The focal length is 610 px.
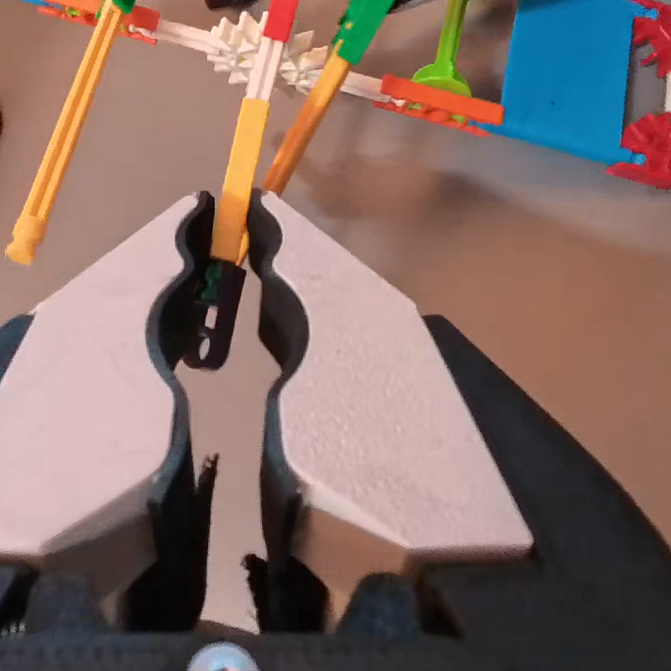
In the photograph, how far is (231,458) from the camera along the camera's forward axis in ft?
0.700

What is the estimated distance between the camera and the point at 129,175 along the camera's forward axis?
9.76 inches

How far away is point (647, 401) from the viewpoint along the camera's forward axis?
198 millimetres

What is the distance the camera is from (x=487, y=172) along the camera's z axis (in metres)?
0.221

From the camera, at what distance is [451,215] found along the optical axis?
220 millimetres

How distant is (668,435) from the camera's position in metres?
0.195

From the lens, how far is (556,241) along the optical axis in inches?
8.36
